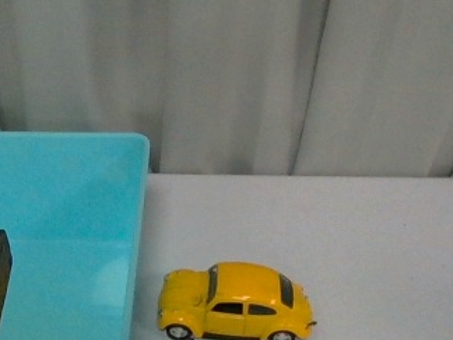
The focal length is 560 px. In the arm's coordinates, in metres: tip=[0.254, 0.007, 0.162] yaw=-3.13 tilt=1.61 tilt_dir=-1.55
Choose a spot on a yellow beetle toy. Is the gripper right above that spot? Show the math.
Yellow beetle toy: pixel (235, 301)
Where the gripper would land: below the picture
Offset right in the picture ≈ 0.035 m
Offset up in the picture ≈ 0.186 m
Picture right, in the arm's axes = (cos(yaw), sin(yaw)) = (cos(-3.13), sin(-3.13)) = (-1.000, -0.012)
Picture up, in the arm's axes = (-sin(yaw), cos(yaw)) = (0.012, -1.000)
Move = offset right × picture right + offset up × picture up = 0.035 × (-1.000, -0.012) + 0.186 × (0.012, -1.000) = (-0.033, -0.186) m
New position = tip + move = (0.254, 0.007) + (-0.033, -0.186) = (0.221, -0.179) m
Length of the move = √((-0.033)² + (-0.186)²) = 0.189 m
Lined up (within 0.02 m)? 0.189 ≥ 0.02, so no
